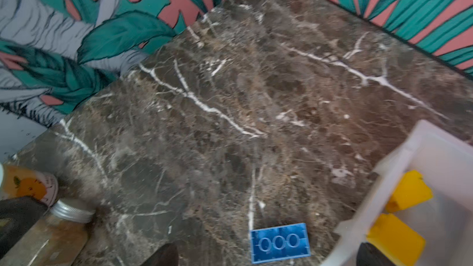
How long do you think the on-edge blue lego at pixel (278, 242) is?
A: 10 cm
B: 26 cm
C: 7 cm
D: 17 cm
C
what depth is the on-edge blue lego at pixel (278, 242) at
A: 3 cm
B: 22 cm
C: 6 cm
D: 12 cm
B
